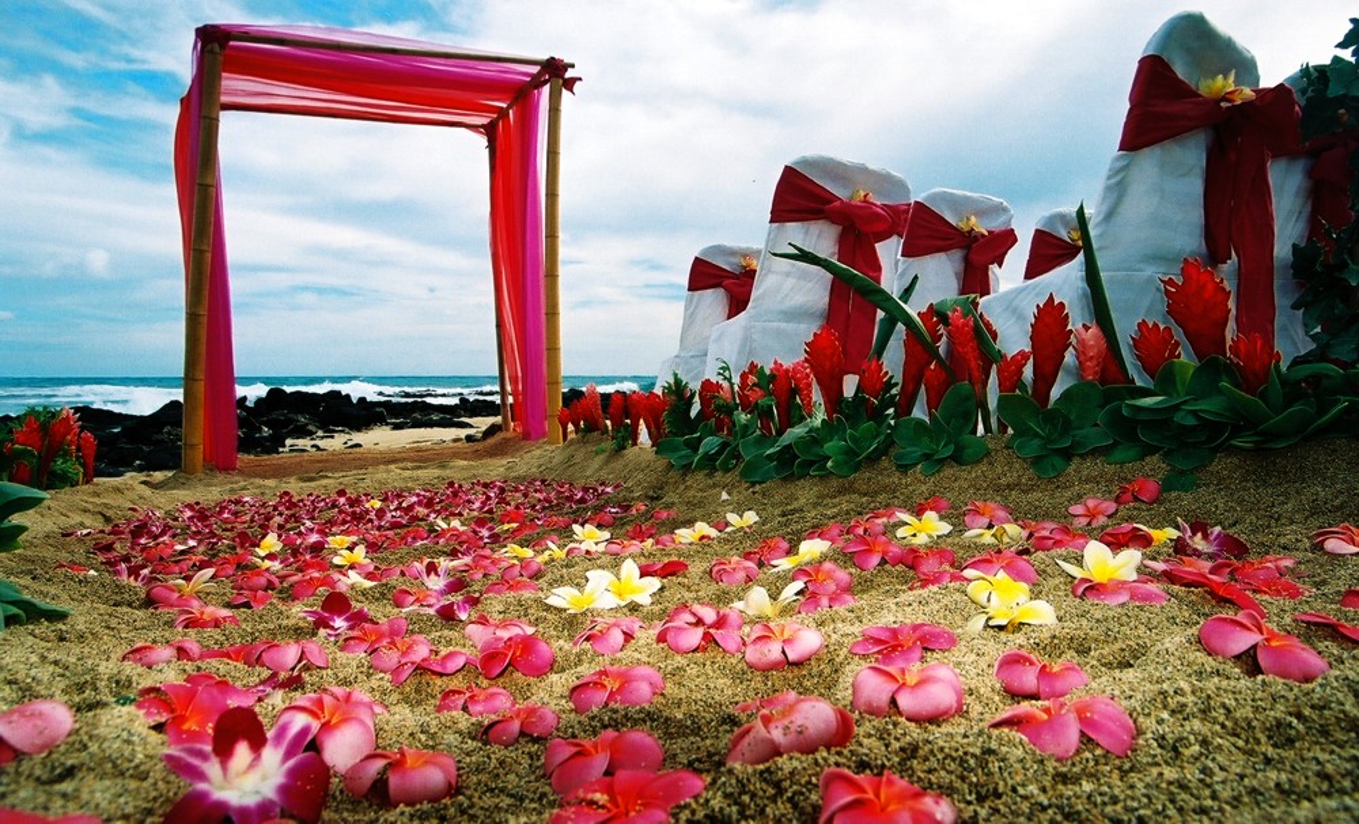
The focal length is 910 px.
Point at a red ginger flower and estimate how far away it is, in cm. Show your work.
Pixel: (1048, 347)
Opposite edges: (1041, 405), (1055, 297)
Apparent size = sqrt((1055 - 1041)^2 + (405 - 297)^2) = 109 px
True size ≈ 20.3 cm
Distance = focal length * true size / apparent size = 910 * 20.3 / 109 = 169.5 cm
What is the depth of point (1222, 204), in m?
2.250
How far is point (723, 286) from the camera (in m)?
5.613
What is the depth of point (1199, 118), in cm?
219.7
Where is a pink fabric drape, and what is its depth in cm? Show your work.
Pixel: (383, 99)
Opposite edges: (196, 46), (542, 291)
Apparent size = sqrt((542 - 196)^2 + (291 - 46)^2) = 424 px
True size ≈ 209.5 cm
Distance = focal length * true size / apparent size = 910 * 209.5 / 424 = 449.6 cm
